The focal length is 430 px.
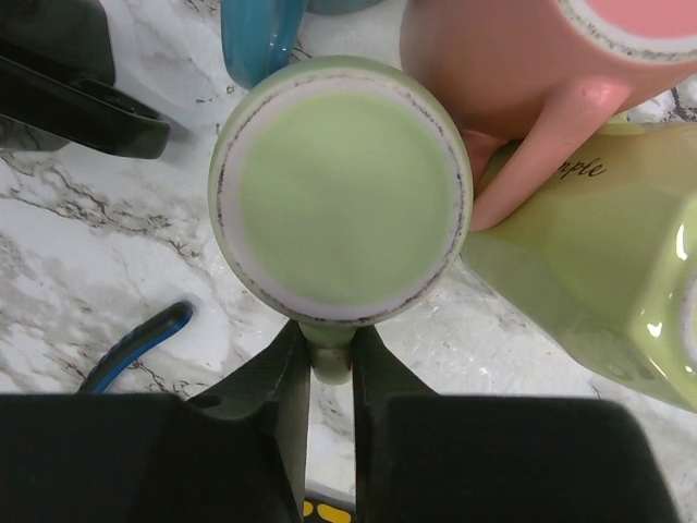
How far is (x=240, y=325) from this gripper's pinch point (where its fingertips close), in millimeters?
78

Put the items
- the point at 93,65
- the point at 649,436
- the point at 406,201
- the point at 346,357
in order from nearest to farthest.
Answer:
the point at 406,201
the point at 346,357
the point at 93,65
the point at 649,436

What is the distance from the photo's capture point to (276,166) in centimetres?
9.7

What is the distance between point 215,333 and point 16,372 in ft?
0.34

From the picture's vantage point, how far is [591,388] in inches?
8.78

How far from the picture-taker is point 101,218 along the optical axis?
0.638 feet

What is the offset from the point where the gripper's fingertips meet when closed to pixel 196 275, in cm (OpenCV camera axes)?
(-6.7, -1.5, 5.3)

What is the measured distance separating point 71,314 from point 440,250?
0.19m

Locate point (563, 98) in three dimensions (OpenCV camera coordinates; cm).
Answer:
(5.0, -4.0, 10.0)

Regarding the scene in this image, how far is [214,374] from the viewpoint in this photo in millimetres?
216

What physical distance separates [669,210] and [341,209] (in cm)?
7.2

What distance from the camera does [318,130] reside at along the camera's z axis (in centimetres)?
9.5

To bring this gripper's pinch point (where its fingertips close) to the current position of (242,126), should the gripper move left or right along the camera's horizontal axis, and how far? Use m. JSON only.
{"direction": "left", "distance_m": 0.018}

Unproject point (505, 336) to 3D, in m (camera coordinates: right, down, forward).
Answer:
(0.077, 0.035, 0.214)

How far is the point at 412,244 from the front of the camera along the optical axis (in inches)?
3.97

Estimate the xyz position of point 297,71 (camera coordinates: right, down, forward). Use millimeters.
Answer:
(-12, -43, 93)

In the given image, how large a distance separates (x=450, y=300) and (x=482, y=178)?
69 millimetres

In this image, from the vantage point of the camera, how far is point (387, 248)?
3.97 inches

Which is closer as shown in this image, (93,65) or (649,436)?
(93,65)

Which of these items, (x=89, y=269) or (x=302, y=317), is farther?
(x=89, y=269)

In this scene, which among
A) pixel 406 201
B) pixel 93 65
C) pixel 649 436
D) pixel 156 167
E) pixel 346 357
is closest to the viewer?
pixel 406 201

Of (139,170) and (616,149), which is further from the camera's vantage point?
(139,170)

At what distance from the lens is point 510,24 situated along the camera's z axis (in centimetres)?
9.7

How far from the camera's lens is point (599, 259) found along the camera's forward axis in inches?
4.11

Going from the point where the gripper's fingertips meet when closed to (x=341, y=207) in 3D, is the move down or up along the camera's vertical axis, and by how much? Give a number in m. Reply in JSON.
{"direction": "up", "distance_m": 0.032}

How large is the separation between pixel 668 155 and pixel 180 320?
0.19 metres

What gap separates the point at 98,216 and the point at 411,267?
16.2 centimetres
